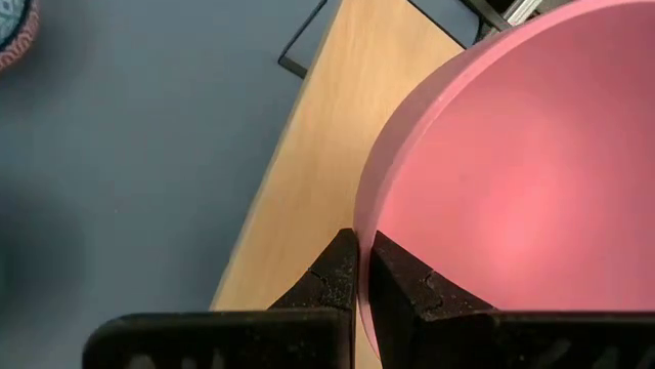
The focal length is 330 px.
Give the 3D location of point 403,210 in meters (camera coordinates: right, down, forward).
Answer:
(0.027, 0.008, 0.123)

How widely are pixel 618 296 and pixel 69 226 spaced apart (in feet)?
1.114

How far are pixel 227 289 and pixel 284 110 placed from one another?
221 mm

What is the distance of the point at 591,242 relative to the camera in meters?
0.140

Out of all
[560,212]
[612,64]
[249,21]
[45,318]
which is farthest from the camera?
[249,21]

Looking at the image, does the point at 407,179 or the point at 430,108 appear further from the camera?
the point at 407,179

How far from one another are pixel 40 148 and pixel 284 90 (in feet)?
0.674

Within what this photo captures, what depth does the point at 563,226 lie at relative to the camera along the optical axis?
0.142 metres

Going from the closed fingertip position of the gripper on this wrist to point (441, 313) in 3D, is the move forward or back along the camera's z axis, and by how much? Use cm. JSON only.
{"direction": "back", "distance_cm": 5.3}

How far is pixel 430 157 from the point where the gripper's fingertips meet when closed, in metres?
0.041

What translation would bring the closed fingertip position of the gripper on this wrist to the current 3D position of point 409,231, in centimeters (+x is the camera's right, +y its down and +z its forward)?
(2.0, -0.3, 1.8)

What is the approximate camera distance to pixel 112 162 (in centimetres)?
26.5

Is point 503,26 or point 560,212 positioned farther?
point 503,26

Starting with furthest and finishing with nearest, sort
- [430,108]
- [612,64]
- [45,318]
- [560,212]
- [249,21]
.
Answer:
[249,21], [45,318], [560,212], [612,64], [430,108]

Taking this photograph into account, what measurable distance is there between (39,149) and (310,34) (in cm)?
26.3

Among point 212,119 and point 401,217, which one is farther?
point 212,119

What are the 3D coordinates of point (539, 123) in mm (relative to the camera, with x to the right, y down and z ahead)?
(81, -25, 126)

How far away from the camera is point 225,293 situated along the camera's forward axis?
156 mm

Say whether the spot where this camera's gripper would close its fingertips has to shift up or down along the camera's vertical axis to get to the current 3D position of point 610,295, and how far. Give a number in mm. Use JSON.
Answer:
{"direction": "down", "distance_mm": 26}

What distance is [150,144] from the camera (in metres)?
0.279

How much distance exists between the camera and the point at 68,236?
0.817 feet

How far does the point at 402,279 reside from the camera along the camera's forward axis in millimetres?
71

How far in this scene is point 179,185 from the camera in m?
0.288

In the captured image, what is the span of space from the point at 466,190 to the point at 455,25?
412mm

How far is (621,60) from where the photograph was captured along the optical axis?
0.110 meters

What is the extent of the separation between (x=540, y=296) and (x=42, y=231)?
32.1cm

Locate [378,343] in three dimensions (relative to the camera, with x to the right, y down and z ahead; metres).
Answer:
(0.013, 0.041, 0.087)
